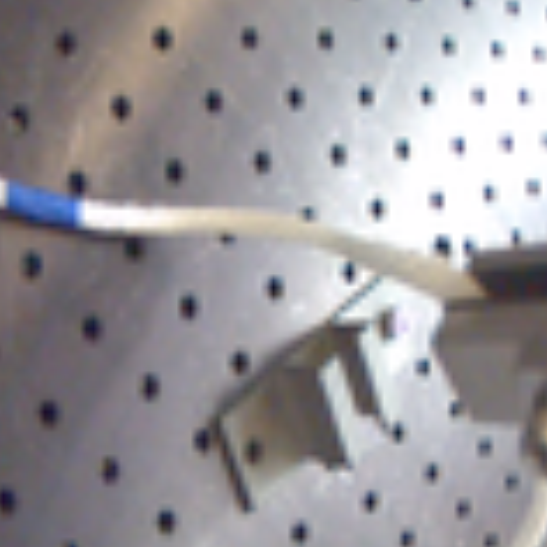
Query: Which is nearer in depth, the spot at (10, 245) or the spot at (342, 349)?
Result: The spot at (10, 245).
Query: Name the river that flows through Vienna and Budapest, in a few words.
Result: The Danube
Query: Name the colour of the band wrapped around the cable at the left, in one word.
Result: Blue
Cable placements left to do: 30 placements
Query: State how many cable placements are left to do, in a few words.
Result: 30 placements
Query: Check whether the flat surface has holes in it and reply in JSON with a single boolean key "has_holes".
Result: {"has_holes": true}
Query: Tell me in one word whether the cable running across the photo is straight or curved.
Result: Curved
